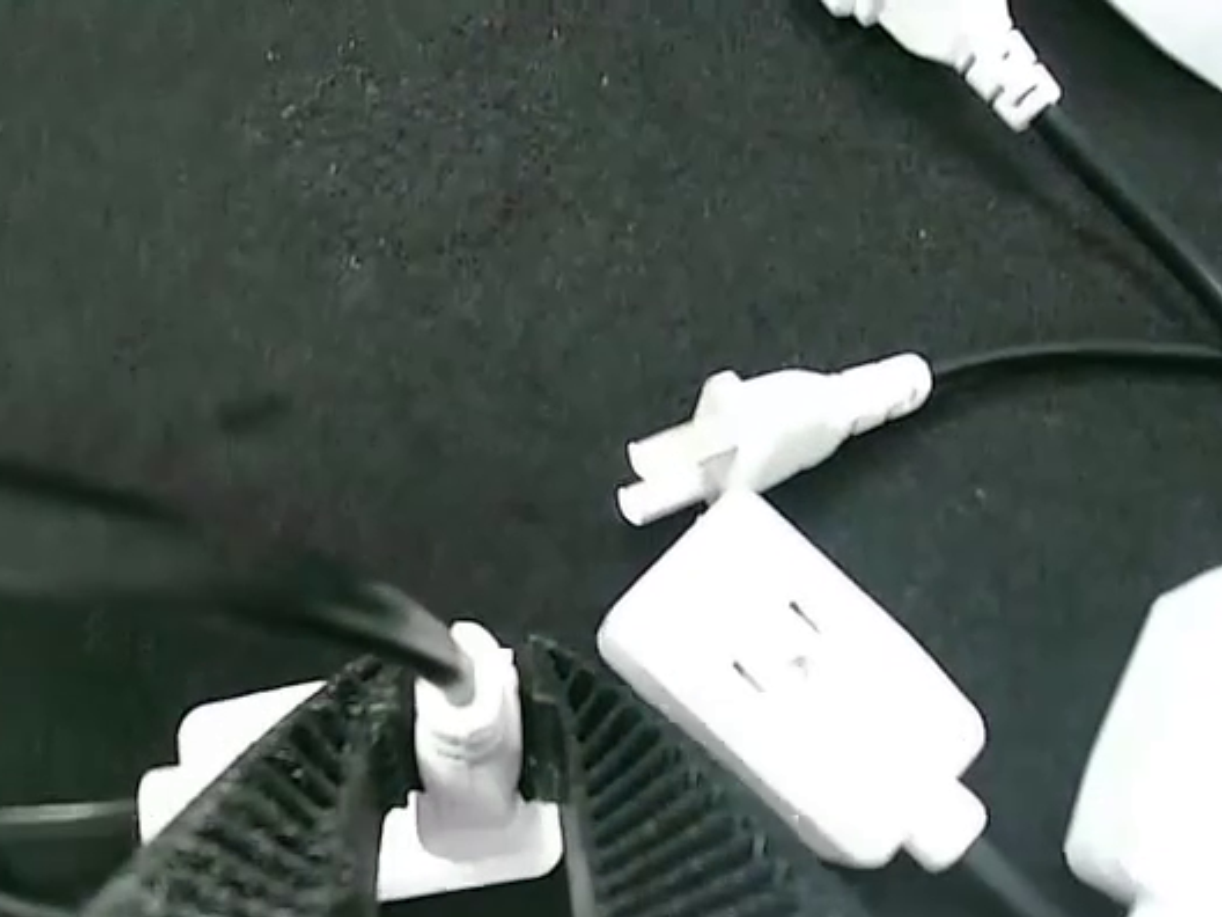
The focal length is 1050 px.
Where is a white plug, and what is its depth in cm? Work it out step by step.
Pixel: (746, 635)
Opposite edges: (660, 559), (970, 844)
Size in pixels = sqrt((970 - 660)**2 + (844 - 559)**2) = 421 px
Actual size ~ 5.6 cm
Depth = focal length * actual size / size in pixels = 1050 * 5.6 / 421 = 14.0 cm
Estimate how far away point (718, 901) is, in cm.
9.0
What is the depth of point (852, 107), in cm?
19.2
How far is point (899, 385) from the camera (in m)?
0.17
